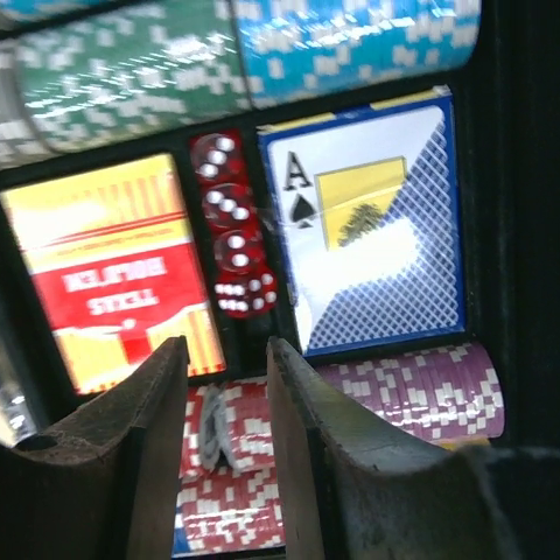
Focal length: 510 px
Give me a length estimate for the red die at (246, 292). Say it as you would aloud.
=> two centimetres
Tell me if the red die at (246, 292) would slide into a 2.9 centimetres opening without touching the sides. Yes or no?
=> yes
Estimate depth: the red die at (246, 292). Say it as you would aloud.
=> twenty centimetres
